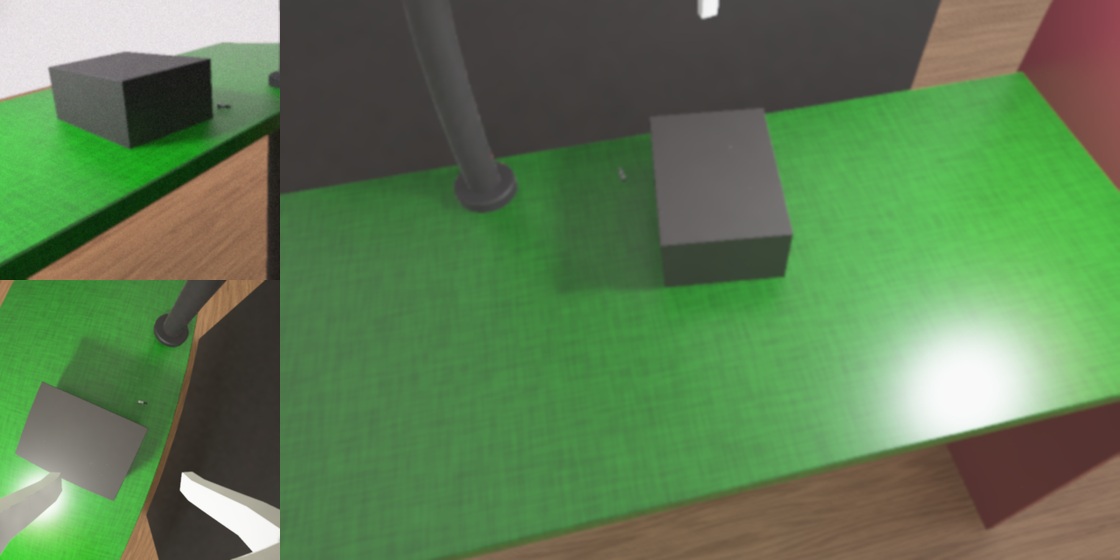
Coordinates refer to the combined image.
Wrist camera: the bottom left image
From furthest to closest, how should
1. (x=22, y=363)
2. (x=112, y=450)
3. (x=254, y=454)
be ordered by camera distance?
(x=254, y=454), (x=22, y=363), (x=112, y=450)

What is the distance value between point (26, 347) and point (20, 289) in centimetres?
21.5

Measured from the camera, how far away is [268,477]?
45.3 centimetres

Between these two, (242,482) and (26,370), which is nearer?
(26,370)

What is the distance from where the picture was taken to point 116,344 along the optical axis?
452 mm

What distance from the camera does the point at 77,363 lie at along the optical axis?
442 millimetres

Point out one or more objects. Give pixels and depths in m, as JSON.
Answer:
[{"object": "box", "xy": [80, 441], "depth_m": 0.356}, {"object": "bolt", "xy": [141, 402], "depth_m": 0.457}]

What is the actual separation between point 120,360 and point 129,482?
30.2 centimetres

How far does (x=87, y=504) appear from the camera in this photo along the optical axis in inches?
18.03

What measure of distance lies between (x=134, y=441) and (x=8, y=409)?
346 millimetres

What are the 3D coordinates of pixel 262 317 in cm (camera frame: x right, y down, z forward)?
(51.9, -41.0, 61.2)

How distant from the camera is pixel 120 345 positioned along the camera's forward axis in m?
0.453

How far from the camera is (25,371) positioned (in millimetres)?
426

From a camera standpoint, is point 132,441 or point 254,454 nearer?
point 132,441

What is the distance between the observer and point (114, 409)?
0.457m

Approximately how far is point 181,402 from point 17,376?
1.162 metres

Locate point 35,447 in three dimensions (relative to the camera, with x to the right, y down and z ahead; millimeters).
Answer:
(-207, 55, 346)

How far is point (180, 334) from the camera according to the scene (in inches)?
17.72
